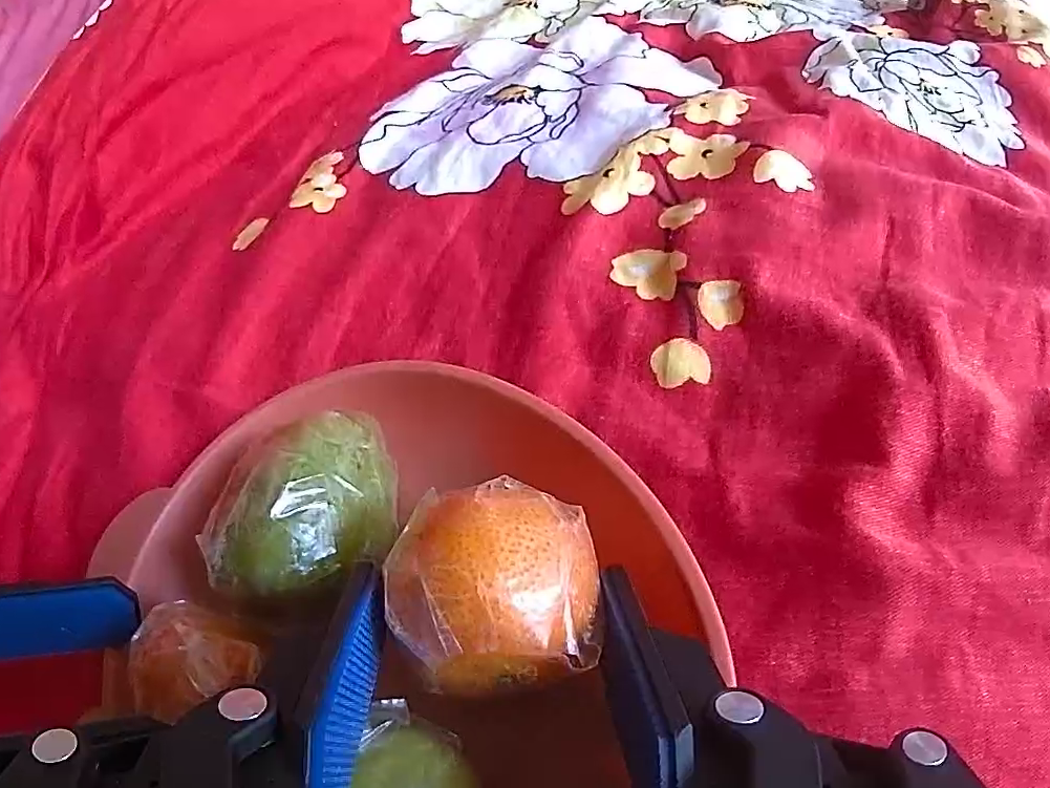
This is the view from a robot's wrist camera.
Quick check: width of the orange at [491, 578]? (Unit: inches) Looks like 1.4 in.
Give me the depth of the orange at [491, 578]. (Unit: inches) I'd say 3.9 in.
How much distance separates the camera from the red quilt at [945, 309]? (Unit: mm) 136 mm from the camera.
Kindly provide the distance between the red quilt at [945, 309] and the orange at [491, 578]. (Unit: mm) It's about 137 mm.
